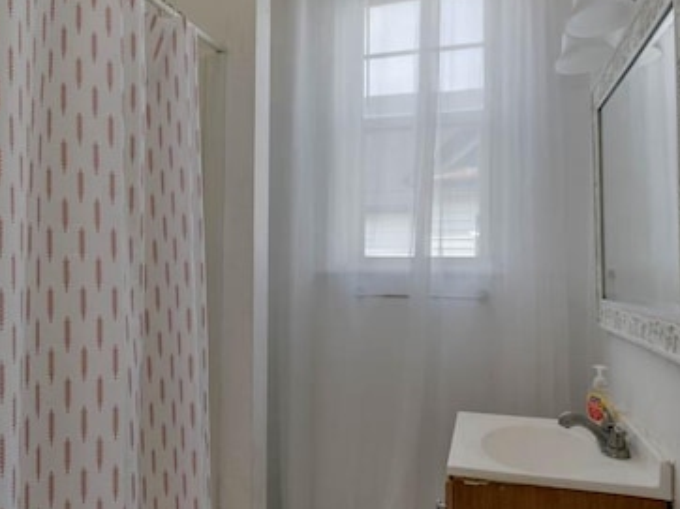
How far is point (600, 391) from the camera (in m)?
1.36
